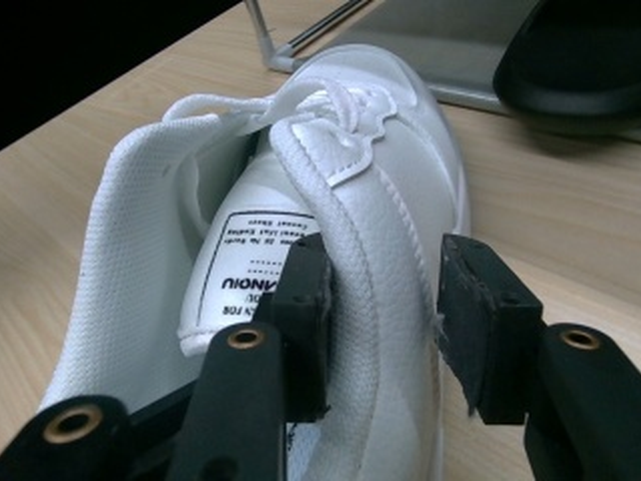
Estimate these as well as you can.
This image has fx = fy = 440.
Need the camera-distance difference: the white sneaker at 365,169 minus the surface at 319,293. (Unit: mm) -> Roughly 35 millimetres
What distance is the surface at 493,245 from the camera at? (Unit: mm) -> Roughly 193 millimetres
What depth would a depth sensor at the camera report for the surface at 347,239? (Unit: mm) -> Roughly 93 millimetres
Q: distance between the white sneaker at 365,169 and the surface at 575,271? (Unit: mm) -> Roughly 115 millimetres
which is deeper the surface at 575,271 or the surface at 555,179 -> The surface at 555,179
